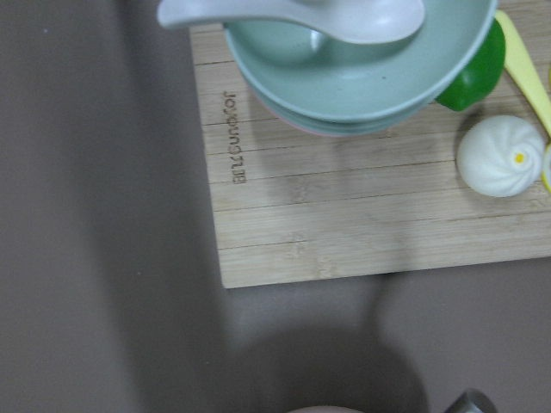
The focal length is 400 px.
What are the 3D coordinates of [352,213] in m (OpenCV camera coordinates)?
(0.060, 0.007, 0.315)

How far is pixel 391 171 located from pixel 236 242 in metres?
0.134

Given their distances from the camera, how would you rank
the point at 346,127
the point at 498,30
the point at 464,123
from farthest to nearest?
1. the point at 464,123
2. the point at 498,30
3. the point at 346,127

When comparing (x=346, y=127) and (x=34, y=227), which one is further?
(x=34, y=227)

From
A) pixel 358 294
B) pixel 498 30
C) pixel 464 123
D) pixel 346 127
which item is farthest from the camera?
pixel 358 294

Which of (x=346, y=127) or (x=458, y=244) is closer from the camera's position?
(x=346, y=127)

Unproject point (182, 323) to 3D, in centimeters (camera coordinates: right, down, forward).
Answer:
(-8.0, 10.0, 33.6)

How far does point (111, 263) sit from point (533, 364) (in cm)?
36.8

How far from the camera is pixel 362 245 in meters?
0.319

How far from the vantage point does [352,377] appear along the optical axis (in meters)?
0.341

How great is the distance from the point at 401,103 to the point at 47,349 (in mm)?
343

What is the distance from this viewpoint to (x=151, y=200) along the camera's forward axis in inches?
12.72

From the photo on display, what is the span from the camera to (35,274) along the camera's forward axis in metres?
0.332

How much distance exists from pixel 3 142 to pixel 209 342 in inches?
9.24

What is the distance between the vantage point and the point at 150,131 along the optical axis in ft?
1.038

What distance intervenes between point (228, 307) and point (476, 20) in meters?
0.264

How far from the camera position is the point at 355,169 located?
31.1 cm

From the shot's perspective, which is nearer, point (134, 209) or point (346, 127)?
point (346, 127)

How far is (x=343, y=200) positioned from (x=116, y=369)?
240mm

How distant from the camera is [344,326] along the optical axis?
0.336 meters

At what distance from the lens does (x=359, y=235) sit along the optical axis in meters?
0.318

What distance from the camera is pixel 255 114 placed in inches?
11.98

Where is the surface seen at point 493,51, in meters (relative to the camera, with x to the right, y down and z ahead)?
(0.140, -0.100, 0.256)
